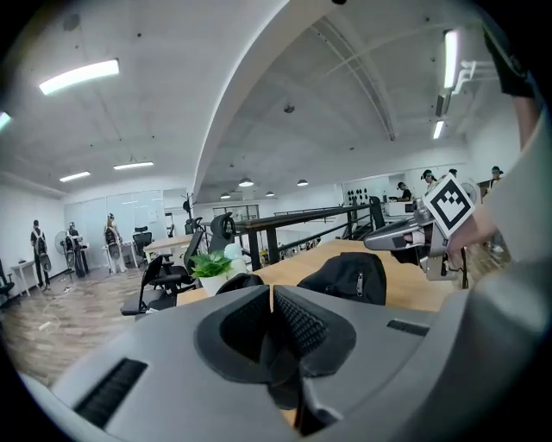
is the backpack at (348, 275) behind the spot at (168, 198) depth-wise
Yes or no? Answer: No.
